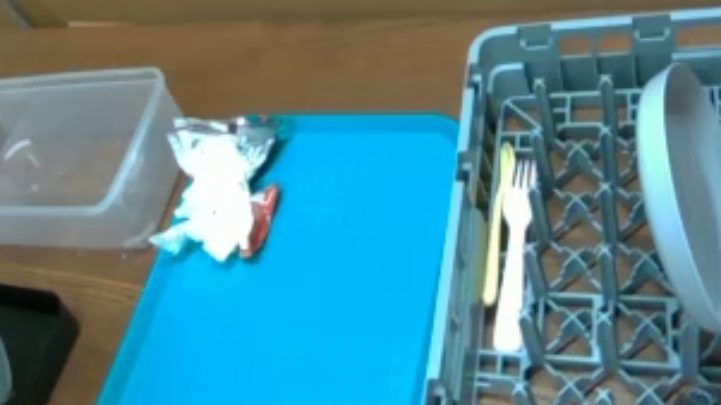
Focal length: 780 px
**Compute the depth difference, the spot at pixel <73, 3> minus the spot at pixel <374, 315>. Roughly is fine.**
38 cm.

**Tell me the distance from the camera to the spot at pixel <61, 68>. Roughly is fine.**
105 cm.

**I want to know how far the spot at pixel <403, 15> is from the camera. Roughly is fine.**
90 cm.

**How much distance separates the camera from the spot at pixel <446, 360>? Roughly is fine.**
58 cm.

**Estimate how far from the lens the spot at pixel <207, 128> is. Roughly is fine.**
80 cm.

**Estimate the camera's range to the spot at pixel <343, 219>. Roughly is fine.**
76 cm.

